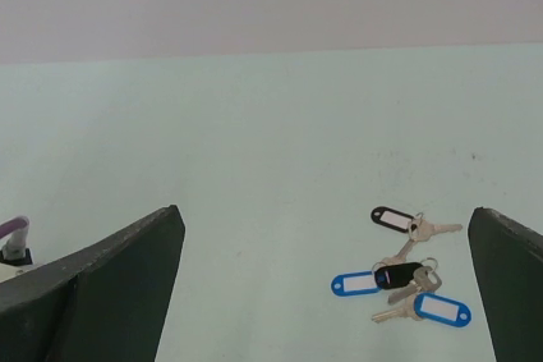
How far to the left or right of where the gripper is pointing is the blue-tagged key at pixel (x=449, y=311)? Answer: 4.1 inches right.
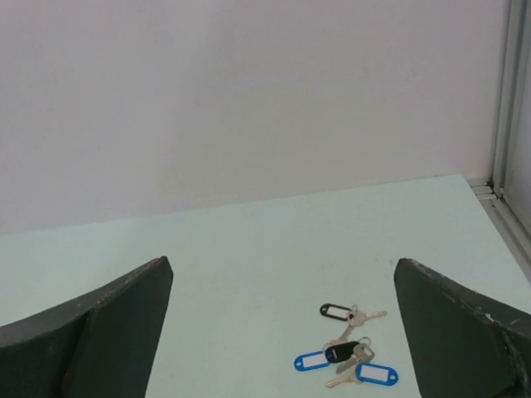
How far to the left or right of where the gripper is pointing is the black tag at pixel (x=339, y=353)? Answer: 2.7 inches right.
